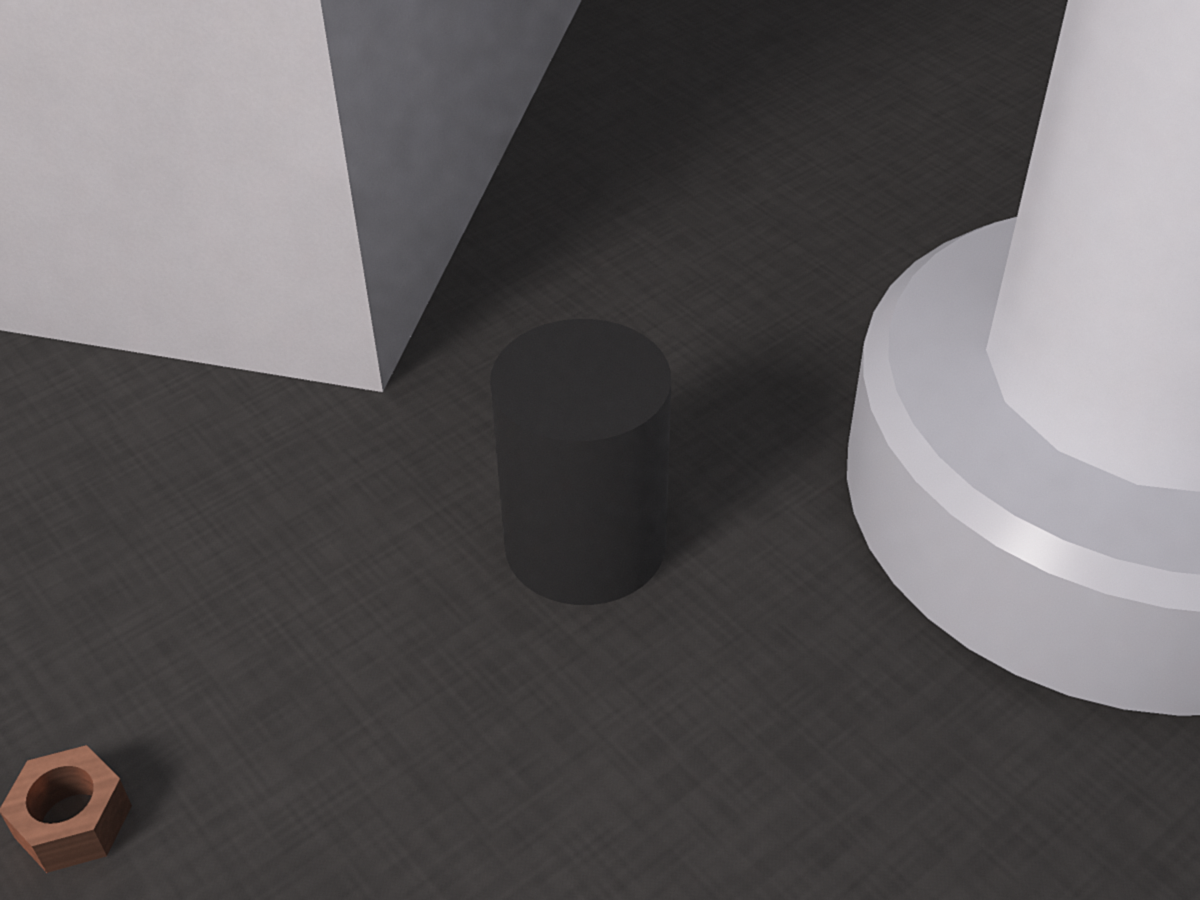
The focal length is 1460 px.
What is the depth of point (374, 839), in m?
0.233
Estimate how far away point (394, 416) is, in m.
0.302
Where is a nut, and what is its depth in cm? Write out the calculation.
Pixel: (56, 786)
Edges: (26, 763), (107, 852)
Span in pixels = √((107 − 26)² + (852 − 763)²) = 120 px
Actual span ≈ 2.0 cm
Distance from the camera = focal length × actual span ÷ span in pixels = 1460 × 2.0 ÷ 120 = 24.3 cm
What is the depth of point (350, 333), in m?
0.297
